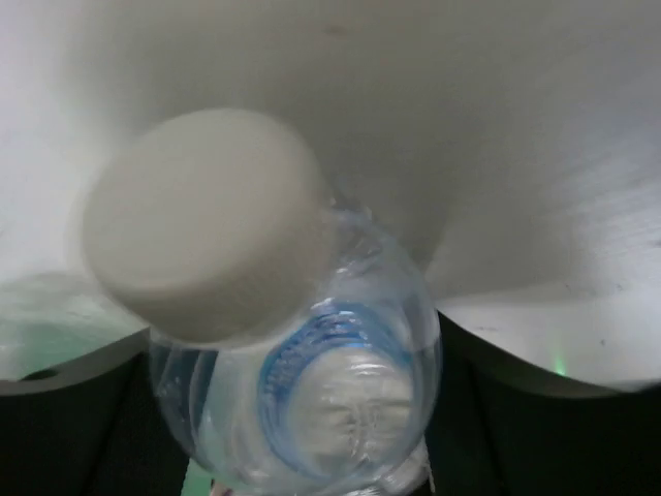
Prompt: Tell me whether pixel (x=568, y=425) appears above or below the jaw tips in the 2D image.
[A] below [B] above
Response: A

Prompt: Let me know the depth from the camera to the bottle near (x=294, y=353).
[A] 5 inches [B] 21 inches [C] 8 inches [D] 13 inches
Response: A

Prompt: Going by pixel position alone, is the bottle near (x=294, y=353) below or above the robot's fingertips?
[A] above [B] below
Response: B

